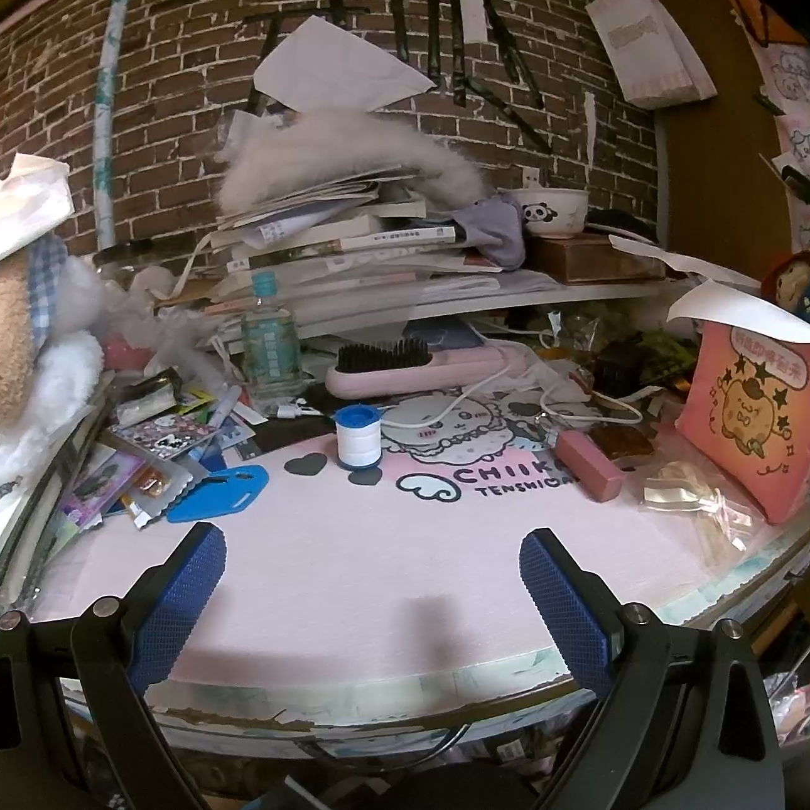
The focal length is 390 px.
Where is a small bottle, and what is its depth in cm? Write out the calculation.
Pixel: (272, 367)
Edge pixels: (242, 339), (295, 333)
Apparent size = √((295 − 242)² + (339 − 333)²) = 53 px
Actual size ≈ 4.9 cm
Distance = focal length × actual size / apparent size = 390 × 4.9 / 53 = 36.1 cm
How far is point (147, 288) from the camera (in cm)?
42.5
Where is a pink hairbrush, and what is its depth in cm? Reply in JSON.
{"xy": [367, 372], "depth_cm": 32.4}
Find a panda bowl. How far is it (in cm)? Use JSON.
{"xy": [551, 211], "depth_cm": 36.8}
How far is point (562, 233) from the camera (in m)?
0.383
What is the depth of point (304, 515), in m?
0.216
